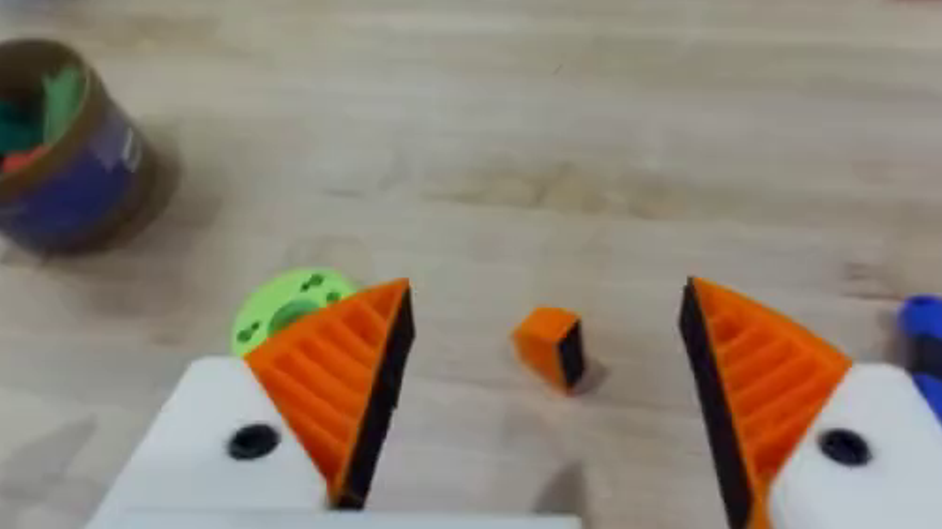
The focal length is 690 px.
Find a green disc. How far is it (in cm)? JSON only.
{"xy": [310, 287], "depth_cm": 46.0}
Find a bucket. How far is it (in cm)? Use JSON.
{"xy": [60, 203], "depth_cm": 46.5}
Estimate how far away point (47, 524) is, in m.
0.42
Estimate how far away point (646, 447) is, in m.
0.41
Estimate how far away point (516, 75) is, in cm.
56.7
